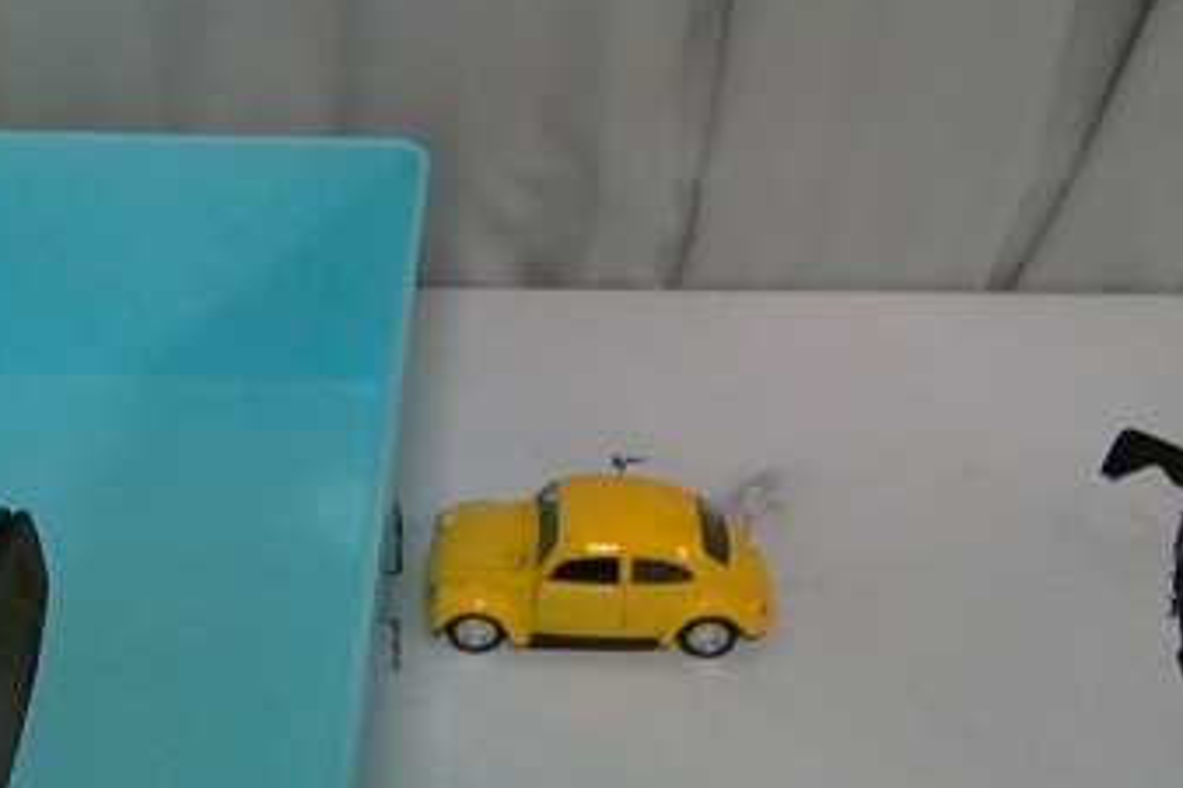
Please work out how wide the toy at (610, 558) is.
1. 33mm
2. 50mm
2

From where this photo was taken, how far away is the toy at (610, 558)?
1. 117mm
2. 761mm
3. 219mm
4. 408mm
4

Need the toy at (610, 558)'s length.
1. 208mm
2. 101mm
2

